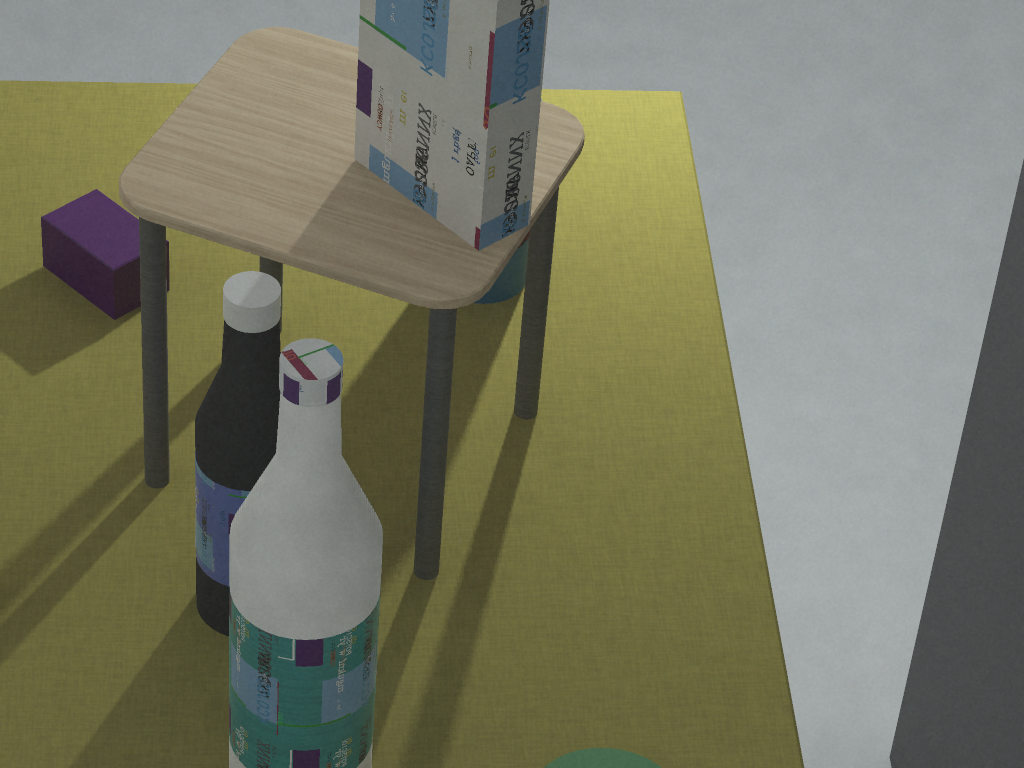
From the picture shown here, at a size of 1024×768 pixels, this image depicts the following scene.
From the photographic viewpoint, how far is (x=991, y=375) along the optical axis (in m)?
2.257

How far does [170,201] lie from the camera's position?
1607 millimetres

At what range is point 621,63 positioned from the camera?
132.71 inches

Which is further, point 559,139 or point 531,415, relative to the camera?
point 531,415

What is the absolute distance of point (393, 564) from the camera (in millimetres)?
1720

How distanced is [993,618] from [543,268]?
0.658m

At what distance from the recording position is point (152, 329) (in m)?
1.673

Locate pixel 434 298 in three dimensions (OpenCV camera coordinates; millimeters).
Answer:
(-41, -45, 1561)

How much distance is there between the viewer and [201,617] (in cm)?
167.7

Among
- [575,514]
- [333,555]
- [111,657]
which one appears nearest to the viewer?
[333,555]

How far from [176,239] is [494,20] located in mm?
494

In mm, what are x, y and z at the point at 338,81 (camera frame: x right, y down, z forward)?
(-100, -174, 1701)

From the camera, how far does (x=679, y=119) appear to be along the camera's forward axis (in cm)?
206.8

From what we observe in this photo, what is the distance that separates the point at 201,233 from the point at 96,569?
0.227 meters

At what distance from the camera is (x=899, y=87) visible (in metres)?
3.371

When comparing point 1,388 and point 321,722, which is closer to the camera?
point 321,722

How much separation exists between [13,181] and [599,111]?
1.343 ft
